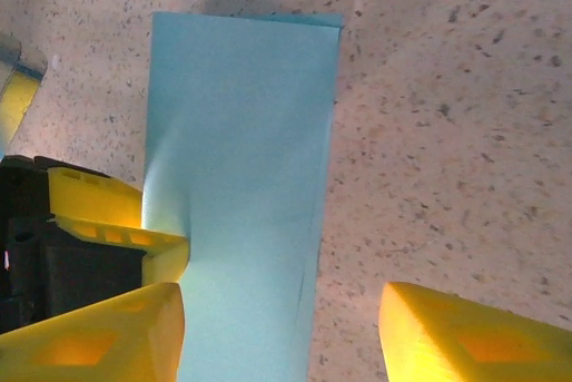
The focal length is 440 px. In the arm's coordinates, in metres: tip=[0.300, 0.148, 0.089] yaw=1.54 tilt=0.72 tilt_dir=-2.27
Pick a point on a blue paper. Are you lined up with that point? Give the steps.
Blue paper: at (242, 88)
Spot straight below the gripper: (405, 230)
Error right in the image ≈ -0.073 m
Error up in the image ≈ 0.056 m
Image right, in the arm's axes = (cos(yaw), sin(yaw)) = (cos(1.54), sin(1.54)) = (0.031, 1.000)
Image up, in the arm's axes = (-sin(yaw), cos(yaw)) = (-1.000, 0.031)
Move = error right · image right + error up · image up = -0.073 · (0.031, 1.000) + 0.056 · (-1.000, 0.031) = (-0.058, -0.071) m
Goal = tip + move = (0.300, 0.148) + (-0.058, -0.071) = (0.242, 0.077) m
Length of the move = √((-0.058)² + (-0.071)²) = 0.092 m
Lined up (within 0.02 m)? 0.092 ≥ 0.02, so no
